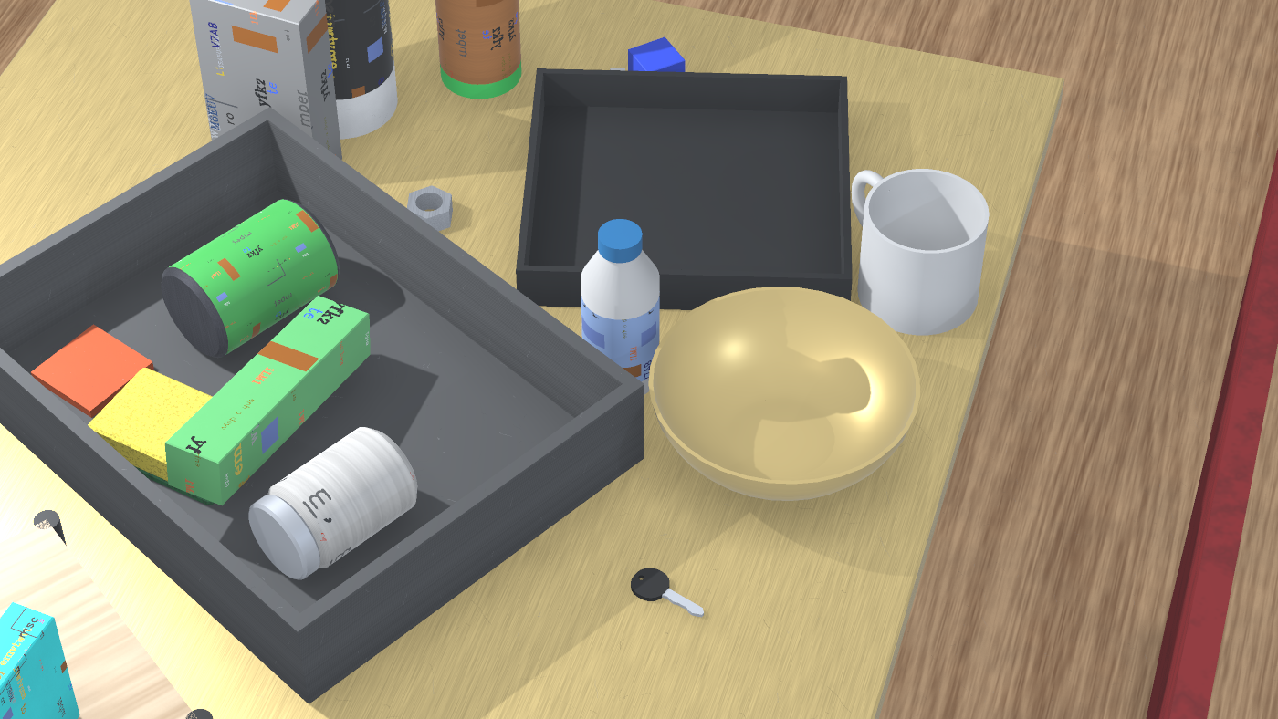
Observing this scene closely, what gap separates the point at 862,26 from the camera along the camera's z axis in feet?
10.40

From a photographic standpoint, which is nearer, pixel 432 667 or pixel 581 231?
pixel 432 667

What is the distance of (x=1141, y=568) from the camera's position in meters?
2.58

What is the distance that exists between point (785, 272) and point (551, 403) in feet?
0.65

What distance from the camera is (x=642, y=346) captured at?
1.81 metres

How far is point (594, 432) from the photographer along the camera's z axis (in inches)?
68.30

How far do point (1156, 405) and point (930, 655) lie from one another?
42.1cm

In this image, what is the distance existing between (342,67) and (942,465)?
0.56 m

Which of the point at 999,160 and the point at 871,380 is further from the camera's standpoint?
the point at 999,160

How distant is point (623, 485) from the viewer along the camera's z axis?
178.4 centimetres

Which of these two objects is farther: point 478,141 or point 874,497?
point 478,141

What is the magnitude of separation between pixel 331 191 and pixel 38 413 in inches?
11.53

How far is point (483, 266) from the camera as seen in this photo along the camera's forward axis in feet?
5.99

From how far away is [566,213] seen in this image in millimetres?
1970

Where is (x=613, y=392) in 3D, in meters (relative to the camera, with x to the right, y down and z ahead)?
(-0.017, 0.022, 1.742)

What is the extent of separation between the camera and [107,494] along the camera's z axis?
5.687 feet

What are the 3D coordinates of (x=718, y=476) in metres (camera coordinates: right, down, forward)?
(0.053, 0.078, 1.723)

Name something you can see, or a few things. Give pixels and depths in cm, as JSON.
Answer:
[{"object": "tile", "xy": [90, 369], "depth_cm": 184.7}, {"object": "mug", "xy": [920, 223], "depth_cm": 192.1}]
